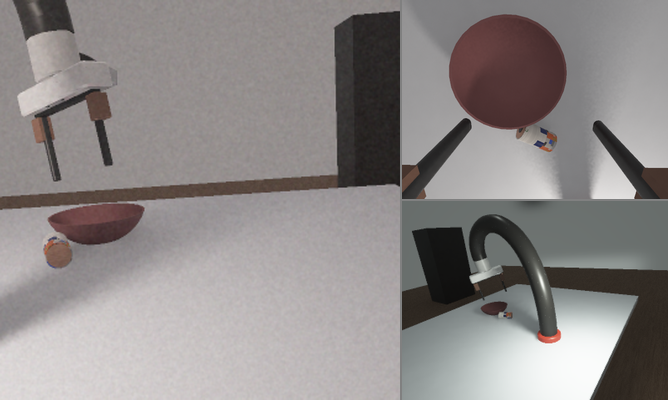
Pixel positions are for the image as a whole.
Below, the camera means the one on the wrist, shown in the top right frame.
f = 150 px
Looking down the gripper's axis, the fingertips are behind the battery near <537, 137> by 0.075 m.
